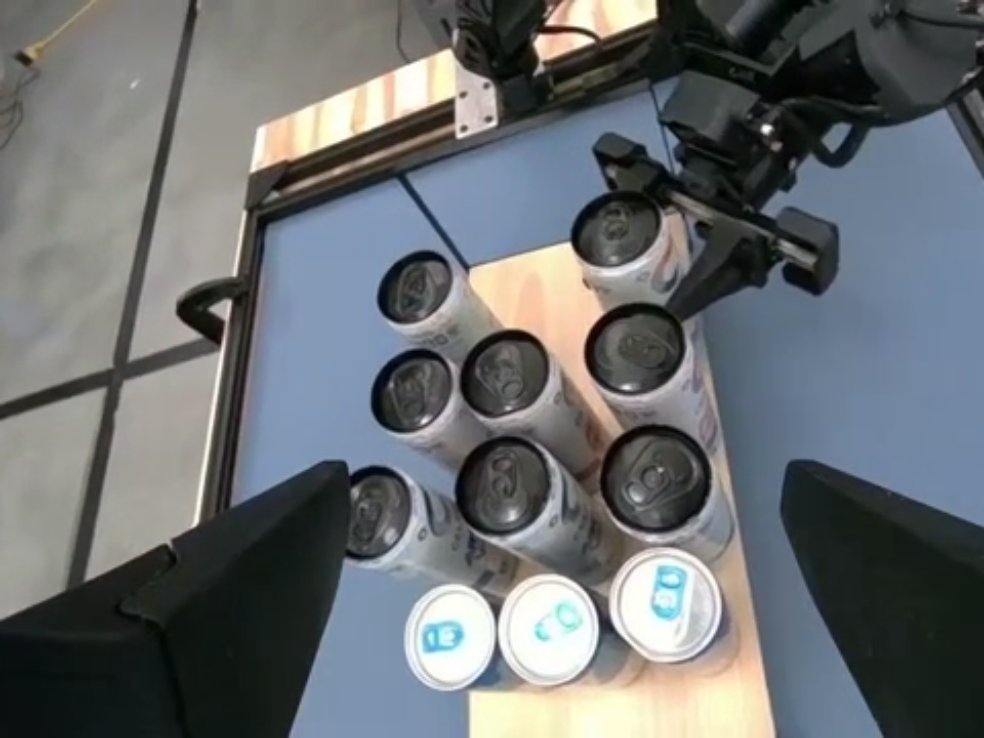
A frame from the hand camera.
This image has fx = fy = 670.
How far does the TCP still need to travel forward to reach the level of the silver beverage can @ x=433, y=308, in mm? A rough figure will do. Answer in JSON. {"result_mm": 296}
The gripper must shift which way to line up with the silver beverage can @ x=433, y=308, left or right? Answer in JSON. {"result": "left"}
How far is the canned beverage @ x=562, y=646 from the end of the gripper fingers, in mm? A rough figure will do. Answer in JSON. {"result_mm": 236}
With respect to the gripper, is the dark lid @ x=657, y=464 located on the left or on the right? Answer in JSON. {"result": "right"}
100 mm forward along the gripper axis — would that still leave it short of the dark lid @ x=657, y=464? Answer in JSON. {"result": true}
